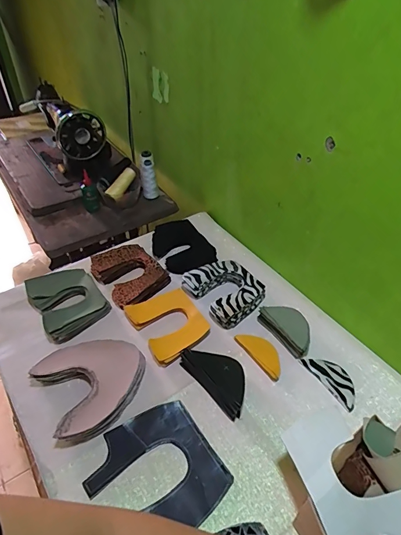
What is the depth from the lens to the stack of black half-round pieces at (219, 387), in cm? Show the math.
Edges: (182, 352), (240, 416)
Real size across the view ≈ 15.3 cm
Size in the image = √((240 - 182)² + (416 - 352)²) = 86 px
Focal length ≈ 380 px
Depth = focal length · real size / size in the image = 380 · 15.3 / 86 = 67.6 cm
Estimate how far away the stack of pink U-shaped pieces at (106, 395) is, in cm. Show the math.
Edges: (42, 385), (137, 348)
Real size across the view ≈ 17.6 cm
Size in the image = √((137 - 42)² + (385 - 348)²) = 102 px
Depth = focal length · real size / size in the image = 380 · 17.6 / 102 = 65.6 cm
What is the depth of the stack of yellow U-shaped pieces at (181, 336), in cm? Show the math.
Edges: (127, 305), (167, 365)
Real size across the view ≈ 14.4 cm
Size in the image = √((167 - 127)² + (365 - 305)²) = 72 px
Depth = focal length · real size / size in the image = 380 · 14.4 / 72 = 76.0 cm
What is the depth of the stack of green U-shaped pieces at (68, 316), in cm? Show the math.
Edges: (37, 277), (70, 339)
Real size across the view ≈ 14.8 cm
Size in the image = √((70 - 37)² + (339 - 277)²) = 70 px
Depth = focal length · real size / size in the image = 380 · 14.8 / 70 = 80.3 cm
